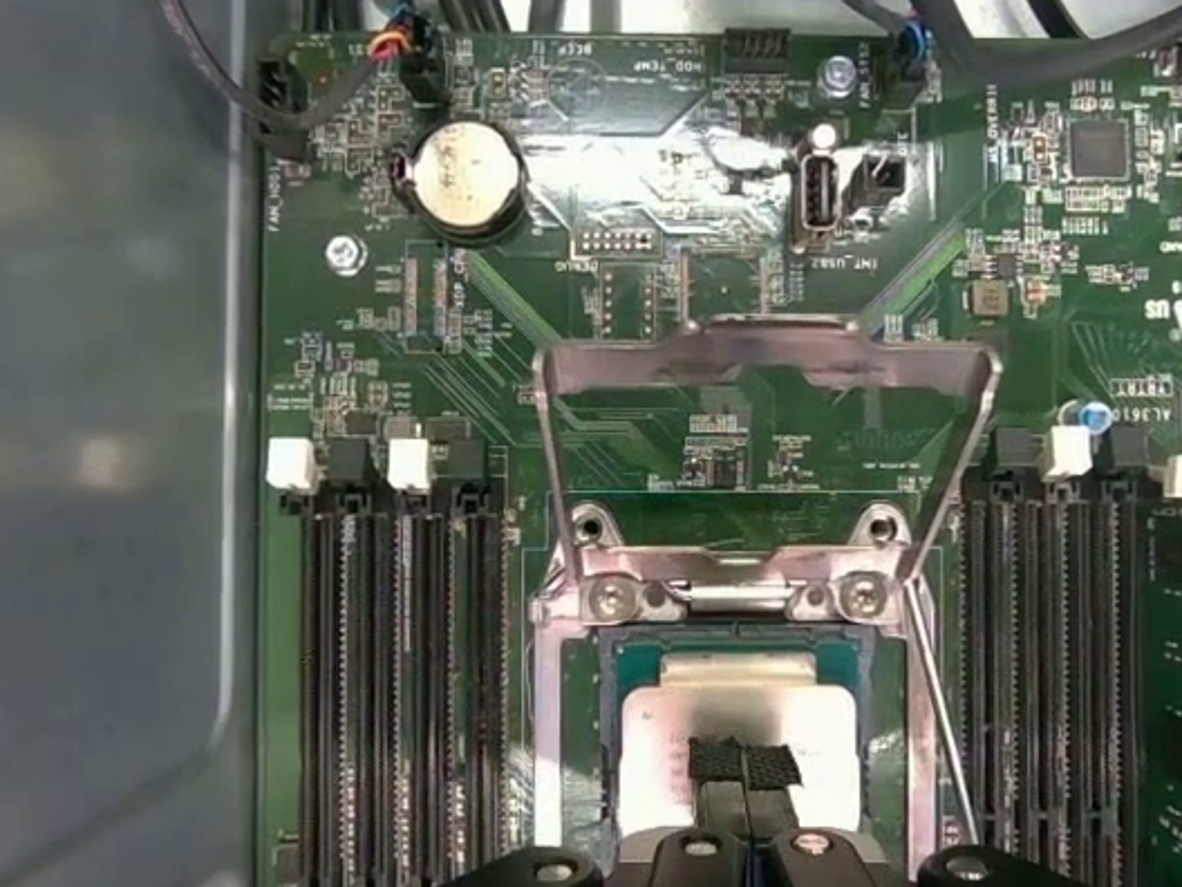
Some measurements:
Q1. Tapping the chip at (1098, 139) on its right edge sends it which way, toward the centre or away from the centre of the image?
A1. toward the centre

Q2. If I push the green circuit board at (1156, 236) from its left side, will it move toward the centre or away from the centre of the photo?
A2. away from the centre

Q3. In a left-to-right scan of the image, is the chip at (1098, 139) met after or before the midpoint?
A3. after

